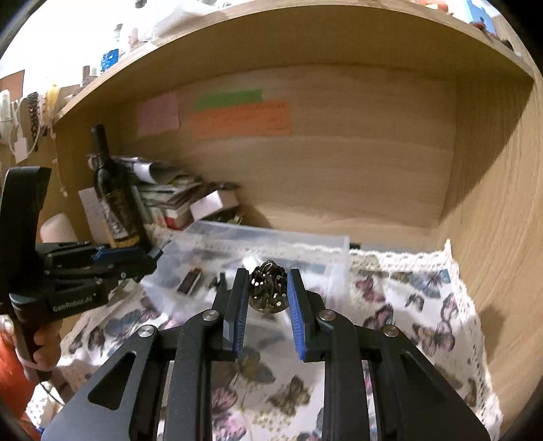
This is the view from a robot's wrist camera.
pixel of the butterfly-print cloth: x=424, y=322
